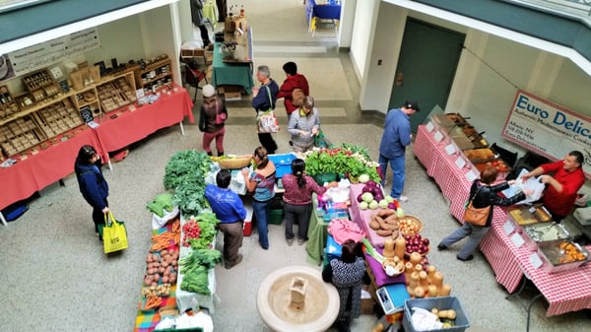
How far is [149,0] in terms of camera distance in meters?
7.06

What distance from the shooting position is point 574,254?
6129mm

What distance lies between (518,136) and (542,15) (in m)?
3.03

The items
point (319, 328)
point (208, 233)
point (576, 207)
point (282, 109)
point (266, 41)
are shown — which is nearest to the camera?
point (319, 328)

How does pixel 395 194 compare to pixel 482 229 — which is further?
pixel 395 194

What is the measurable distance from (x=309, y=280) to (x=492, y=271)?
3355 mm

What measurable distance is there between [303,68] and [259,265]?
24.2ft

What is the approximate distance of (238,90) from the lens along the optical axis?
1121 cm

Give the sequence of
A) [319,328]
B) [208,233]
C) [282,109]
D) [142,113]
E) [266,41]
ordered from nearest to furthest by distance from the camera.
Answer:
[319,328] → [208,233] → [142,113] → [282,109] → [266,41]

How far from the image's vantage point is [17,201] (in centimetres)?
757

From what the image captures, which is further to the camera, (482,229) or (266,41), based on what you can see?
(266,41)

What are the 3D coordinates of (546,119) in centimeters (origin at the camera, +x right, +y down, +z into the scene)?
(418, -77, 758)

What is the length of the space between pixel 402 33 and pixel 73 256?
24.5 ft

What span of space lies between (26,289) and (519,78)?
28.1 feet

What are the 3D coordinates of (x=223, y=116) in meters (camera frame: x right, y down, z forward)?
(-1.31, -0.89, 8.26)

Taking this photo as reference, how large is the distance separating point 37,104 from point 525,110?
8.32 meters

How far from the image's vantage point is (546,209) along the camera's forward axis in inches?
270

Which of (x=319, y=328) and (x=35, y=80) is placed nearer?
(x=319, y=328)

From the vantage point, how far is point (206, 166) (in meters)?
7.22

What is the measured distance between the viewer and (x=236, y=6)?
17.1 metres

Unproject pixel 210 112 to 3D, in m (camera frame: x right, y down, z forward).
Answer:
(-1.52, -0.95, 8.09)

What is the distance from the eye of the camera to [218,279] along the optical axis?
268 inches

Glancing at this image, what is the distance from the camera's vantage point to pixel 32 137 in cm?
769
